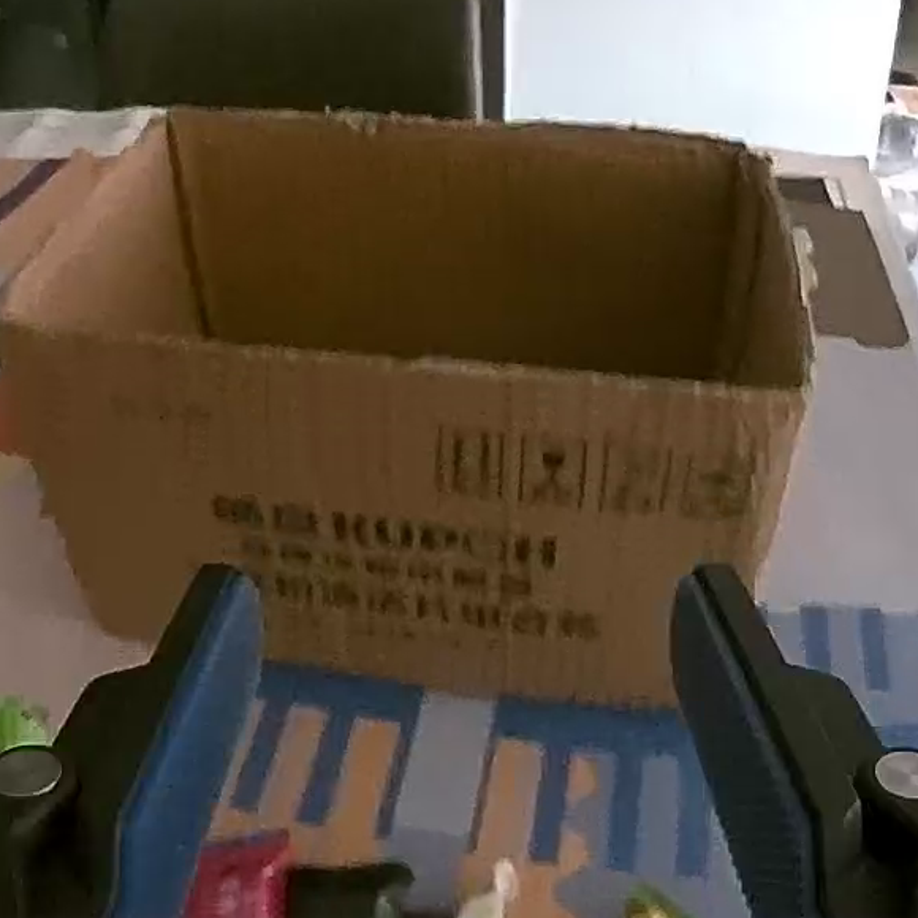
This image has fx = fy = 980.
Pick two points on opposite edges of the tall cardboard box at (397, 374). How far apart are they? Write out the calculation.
Actual span ≈ 20.1 cm
Opposite edges: (378, 673), (414, 120)
Span in pixels = sqrt((414 - 378)^2 + (673 - 120)^2) = 554 px
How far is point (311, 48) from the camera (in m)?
0.845
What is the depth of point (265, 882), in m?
0.242
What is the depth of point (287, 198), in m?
0.384
